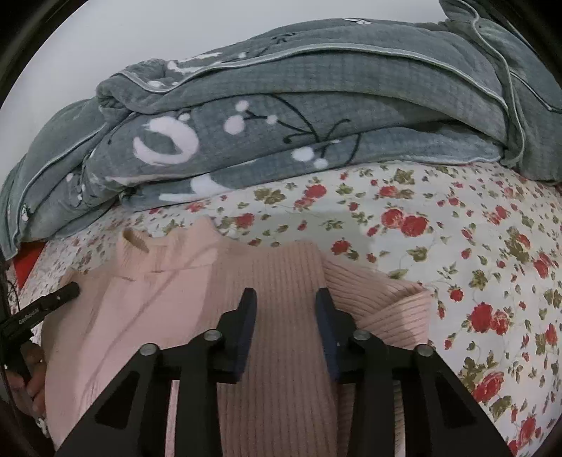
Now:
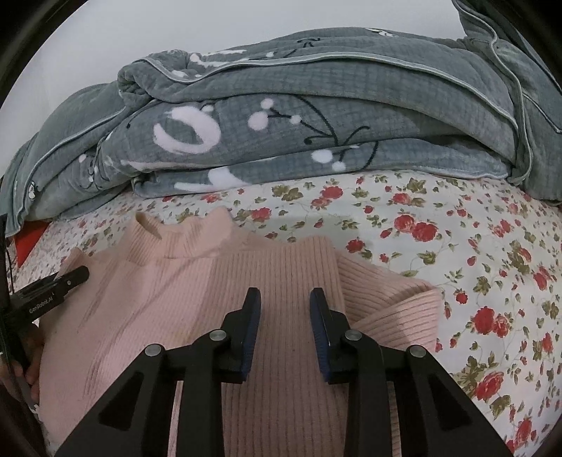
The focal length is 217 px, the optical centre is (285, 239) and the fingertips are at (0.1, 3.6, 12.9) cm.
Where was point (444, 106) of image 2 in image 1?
[428, 91]
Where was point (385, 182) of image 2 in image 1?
[371, 175]
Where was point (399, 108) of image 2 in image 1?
[380, 97]
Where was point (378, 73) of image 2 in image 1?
[355, 62]
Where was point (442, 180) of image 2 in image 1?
[431, 169]
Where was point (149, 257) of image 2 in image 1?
[138, 272]
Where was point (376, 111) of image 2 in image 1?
[356, 102]
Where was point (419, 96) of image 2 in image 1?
[400, 83]
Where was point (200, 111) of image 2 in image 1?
[177, 120]
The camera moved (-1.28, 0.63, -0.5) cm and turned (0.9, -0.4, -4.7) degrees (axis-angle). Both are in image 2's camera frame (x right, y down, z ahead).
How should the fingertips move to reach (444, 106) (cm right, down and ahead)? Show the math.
Match in image 1: (428, 91)
Lens distortion: too large to triangulate
Estimated depth ≈ 14.9 cm
Right of the camera ≈ 16.8 cm
Down from the camera ≈ -14.0 cm
From the fingertips = (right, down, depth) - fingertips = (16.8, -14.0, 14.9) - (0.1, 3.6, 12.9) = (16.7, -17.6, 2.0) cm
Between the fingers? no
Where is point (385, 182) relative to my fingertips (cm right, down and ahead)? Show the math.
Match in image 1: (371, 175)
Lens distortion: too large to triangulate
Estimated depth ≈ 20.2 cm
Right of the camera ≈ 10.4 cm
Down from the camera ≈ -5.9 cm
From the fingertips = (right, down, depth) - fingertips = (10.4, -5.9, 20.2) - (0.1, 3.6, 12.9) = (10.3, -9.5, 7.3) cm
Between the fingers? no
